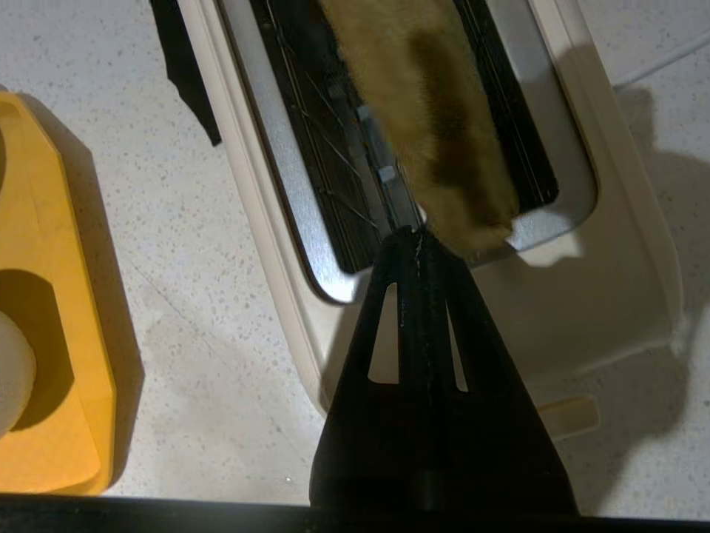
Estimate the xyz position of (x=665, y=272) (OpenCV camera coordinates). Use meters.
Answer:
(0.092, 0.002, 0.136)

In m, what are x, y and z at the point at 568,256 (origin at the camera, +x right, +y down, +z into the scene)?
(0.064, -0.003, 0.140)

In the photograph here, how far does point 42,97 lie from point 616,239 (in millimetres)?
429

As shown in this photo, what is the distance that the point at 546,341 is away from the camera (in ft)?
0.468

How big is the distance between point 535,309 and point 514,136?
0.055m

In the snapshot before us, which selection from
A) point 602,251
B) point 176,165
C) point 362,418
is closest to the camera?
point 362,418

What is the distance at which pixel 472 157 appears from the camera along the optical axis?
0.109m

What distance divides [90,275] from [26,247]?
0.061 metres

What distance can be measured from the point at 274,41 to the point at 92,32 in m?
0.297

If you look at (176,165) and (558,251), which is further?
(176,165)

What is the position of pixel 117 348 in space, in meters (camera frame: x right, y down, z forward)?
(-0.179, 0.061, 0.358)

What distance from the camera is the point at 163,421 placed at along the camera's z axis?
348mm

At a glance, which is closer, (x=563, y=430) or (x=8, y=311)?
(x=563, y=430)

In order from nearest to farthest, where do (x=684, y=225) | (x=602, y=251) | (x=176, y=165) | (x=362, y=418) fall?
(x=362, y=418) → (x=602, y=251) → (x=684, y=225) → (x=176, y=165)

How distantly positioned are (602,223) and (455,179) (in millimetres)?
59

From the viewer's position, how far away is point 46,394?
0.363 m

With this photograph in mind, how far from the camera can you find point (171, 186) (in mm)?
358

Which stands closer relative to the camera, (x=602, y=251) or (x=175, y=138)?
(x=602, y=251)

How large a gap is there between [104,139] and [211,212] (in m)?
0.108

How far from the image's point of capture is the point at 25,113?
359 mm

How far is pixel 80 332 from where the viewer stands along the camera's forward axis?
12.93 inches

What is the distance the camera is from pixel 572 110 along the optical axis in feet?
0.464

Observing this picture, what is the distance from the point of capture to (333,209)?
0.165 metres
